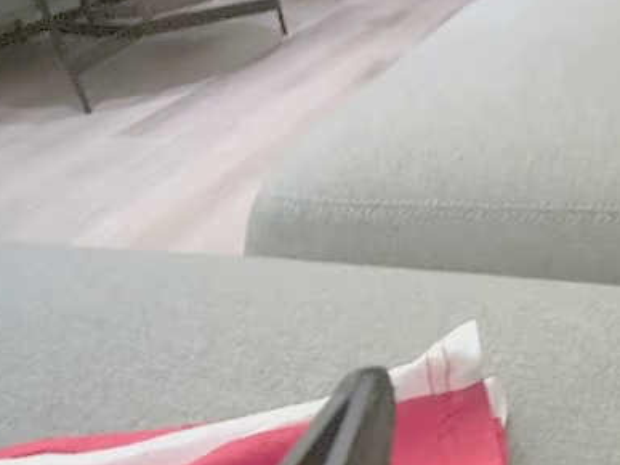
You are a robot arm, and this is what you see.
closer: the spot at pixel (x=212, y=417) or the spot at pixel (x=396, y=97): spot at pixel (x=212, y=417)
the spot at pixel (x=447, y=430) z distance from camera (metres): 0.243
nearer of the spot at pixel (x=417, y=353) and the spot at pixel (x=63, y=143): spot at pixel (x=417, y=353)
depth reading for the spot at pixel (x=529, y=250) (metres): 0.524
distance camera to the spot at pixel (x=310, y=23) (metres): 2.742
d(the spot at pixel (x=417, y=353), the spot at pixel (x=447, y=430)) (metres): 0.086
